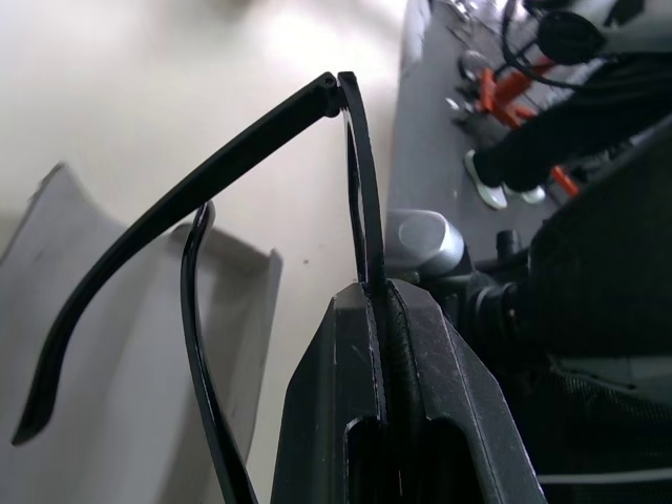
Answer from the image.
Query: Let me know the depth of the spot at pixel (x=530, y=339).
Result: Approx. 33.1 centimetres
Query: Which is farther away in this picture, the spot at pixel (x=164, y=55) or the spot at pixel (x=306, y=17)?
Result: The spot at pixel (x=306, y=17)
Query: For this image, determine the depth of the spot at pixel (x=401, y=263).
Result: Approx. 51.3 centimetres
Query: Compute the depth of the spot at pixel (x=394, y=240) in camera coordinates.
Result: Approx. 51.8 centimetres
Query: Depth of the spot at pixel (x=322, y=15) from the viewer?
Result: Approx. 36.9 centimetres
